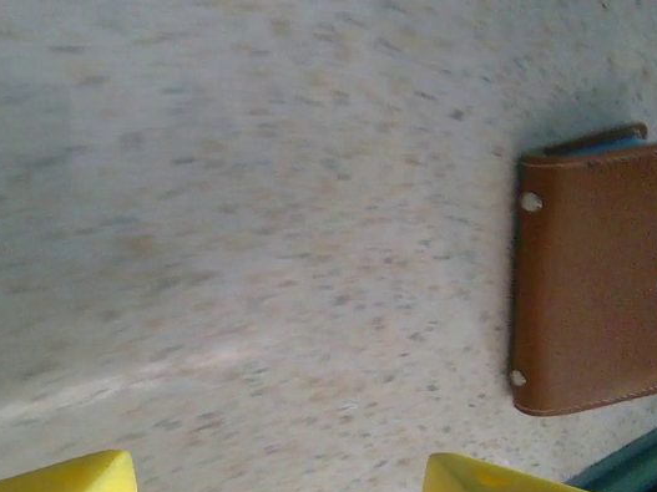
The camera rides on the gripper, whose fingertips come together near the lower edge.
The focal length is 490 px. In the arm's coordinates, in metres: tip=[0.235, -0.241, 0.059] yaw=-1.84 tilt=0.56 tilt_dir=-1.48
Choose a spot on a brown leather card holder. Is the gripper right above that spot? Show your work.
Brown leather card holder: pixel (591, 302)
Spot straight below the gripper: (188, 378)
Error right in the picture ≈ 0.152 m
Error up in the picture ≈ 0.007 m
Picture right, in the arm's axes = (cos(yaw), sin(yaw)) = (cos(-1.84), sin(-1.84)) = (-0.266, -0.964)
Picture up, in the arm's axes = (-sin(yaw), cos(yaw)) = (0.964, -0.266)
Move = error right × picture right + error up × picture up = 0.152 × (-0.266, -0.964) + 0.007 × (0.964, -0.266) = (-0.034, -0.148) m
New position = tip + move = (0.235, -0.241) + (-0.034, -0.148) = (0.201, -0.389) m
Distance to move = √((-0.034)² + (-0.148)²) = 0.152 m
Lined up (within 0.02 m)? 0.152 ≥ 0.02, so no
